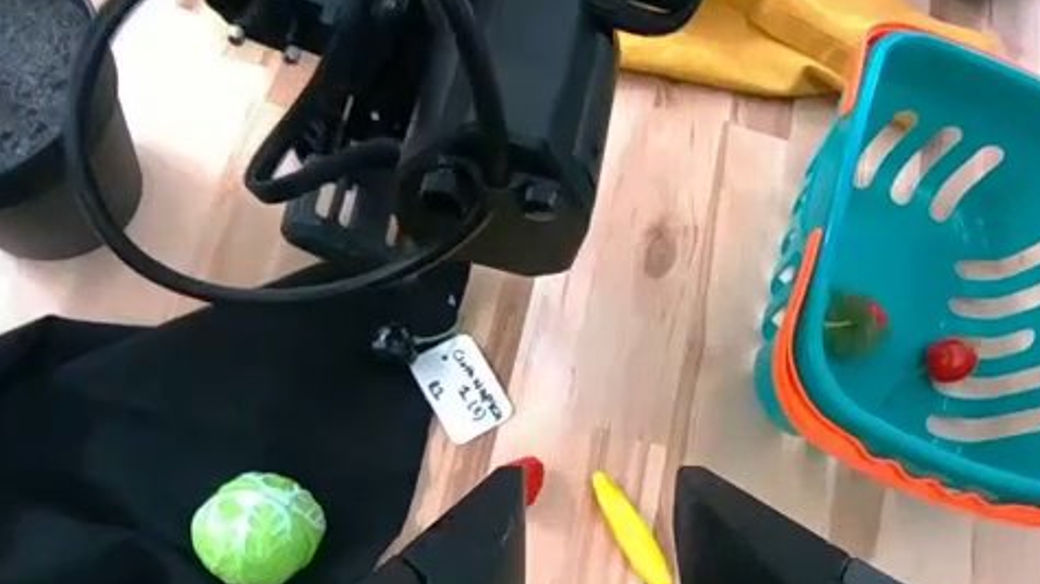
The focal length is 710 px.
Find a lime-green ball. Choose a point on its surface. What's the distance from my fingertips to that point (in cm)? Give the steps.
Where the fingertips would meet: pixel (613, 504), depth ≈ 11.0 cm
Lime-green ball: pixel (257, 530), depth ≈ 28.9 cm
Ahead = object depth - fingertip depth = 28.9 - 11.0 = 17.9 cm
Right of the fingertips ≈ -12.9 cm
Down from the fingertips ≈ 4.3 cm
Distance = √(ahead² + right² + down²) = √(17.9² + (-12.9)² + 4.3²) = 22.5 cm
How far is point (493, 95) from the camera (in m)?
0.17
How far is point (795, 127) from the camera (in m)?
0.45
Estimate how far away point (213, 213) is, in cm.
37.1
